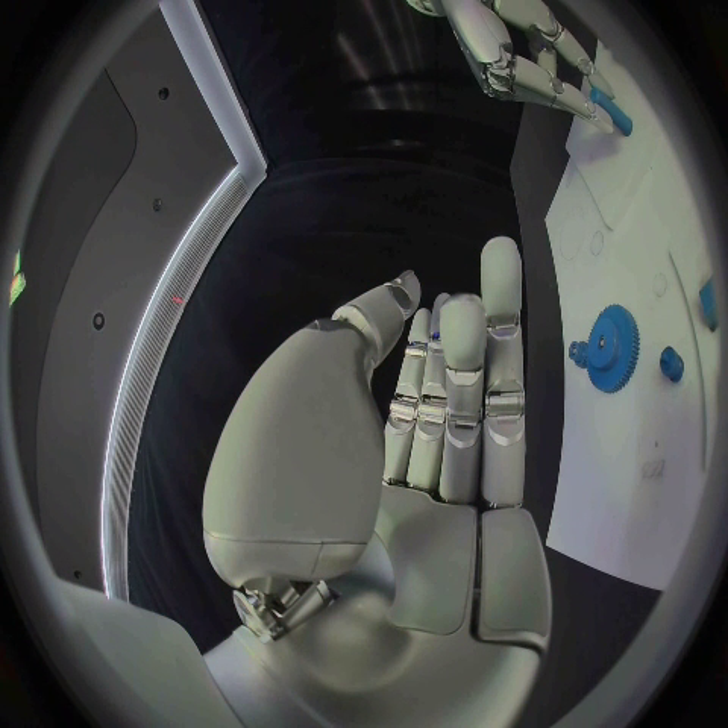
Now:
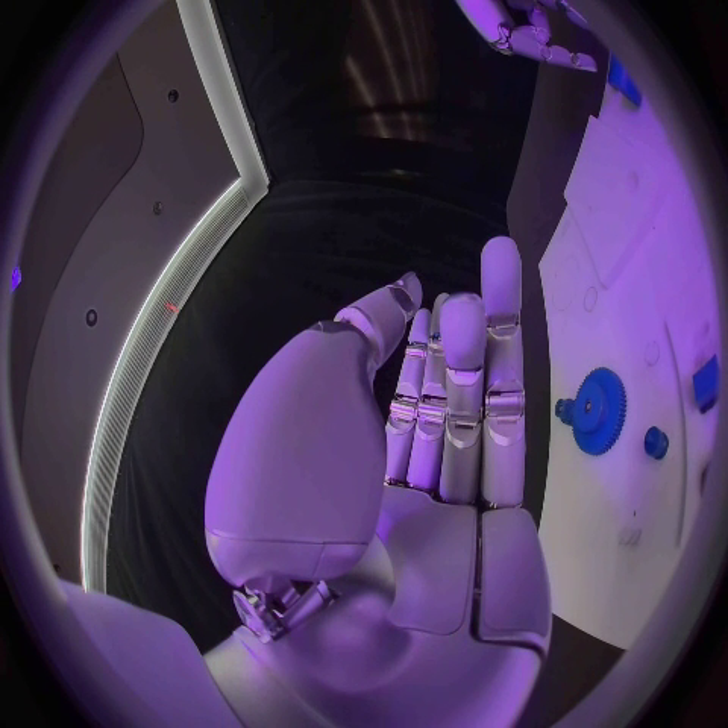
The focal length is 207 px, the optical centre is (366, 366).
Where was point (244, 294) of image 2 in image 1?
[250, 279]
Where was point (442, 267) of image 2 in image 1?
[447, 234]
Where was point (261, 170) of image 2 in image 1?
[258, 155]
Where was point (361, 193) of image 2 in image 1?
[361, 167]
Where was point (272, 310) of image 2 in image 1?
[279, 290]
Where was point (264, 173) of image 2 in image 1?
[261, 158]
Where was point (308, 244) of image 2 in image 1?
[311, 223]
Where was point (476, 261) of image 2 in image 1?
[482, 226]
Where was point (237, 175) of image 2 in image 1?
[234, 162]
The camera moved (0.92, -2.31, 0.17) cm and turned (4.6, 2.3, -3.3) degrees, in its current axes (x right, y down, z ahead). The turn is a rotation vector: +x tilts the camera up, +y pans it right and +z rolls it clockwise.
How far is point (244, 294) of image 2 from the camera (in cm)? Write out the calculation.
In image 1: (250, 279)
Lens distortion: too large to triangulate
Depth by eye ≈ 81.5 cm
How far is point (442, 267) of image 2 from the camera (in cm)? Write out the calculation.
In image 1: (447, 234)
Lens distortion: too large to triangulate
Depth by eye ≈ 73.5 cm
